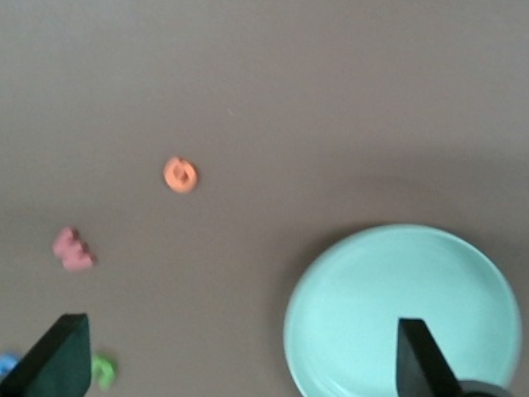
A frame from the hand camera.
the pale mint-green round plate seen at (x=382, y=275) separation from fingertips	0.311 meters
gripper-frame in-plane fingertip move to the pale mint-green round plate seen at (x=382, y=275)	right by 0.100 meters, then down by 0.092 meters
